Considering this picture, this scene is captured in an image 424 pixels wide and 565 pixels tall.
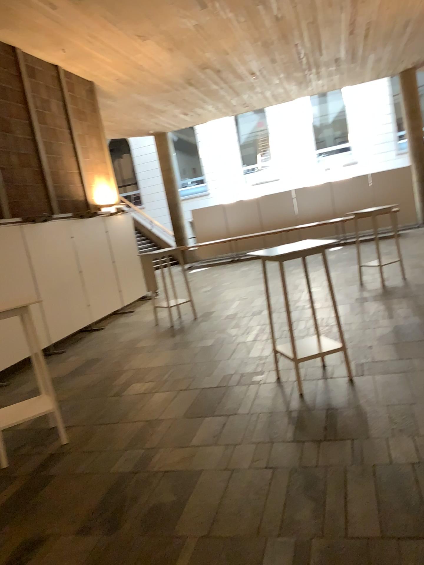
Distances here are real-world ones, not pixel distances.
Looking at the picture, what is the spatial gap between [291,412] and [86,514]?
162 cm

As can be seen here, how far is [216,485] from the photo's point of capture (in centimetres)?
279

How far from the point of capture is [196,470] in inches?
118

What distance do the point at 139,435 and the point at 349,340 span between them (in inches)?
96.1

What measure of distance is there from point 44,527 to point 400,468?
2.05m

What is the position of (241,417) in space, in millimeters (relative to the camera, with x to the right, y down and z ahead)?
(232, 1097, 3662)

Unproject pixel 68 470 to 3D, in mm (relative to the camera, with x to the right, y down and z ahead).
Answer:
(-1000, 1360, 3301)

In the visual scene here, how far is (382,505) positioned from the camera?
235cm

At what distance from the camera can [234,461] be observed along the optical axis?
303 cm

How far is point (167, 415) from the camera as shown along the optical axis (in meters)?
3.95

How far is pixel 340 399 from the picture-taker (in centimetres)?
366

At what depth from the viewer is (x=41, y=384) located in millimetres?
3768

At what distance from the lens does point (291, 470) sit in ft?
9.24

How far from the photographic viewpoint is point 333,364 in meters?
4.42

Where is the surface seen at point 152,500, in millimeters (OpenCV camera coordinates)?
(-342, 1311, 2744)
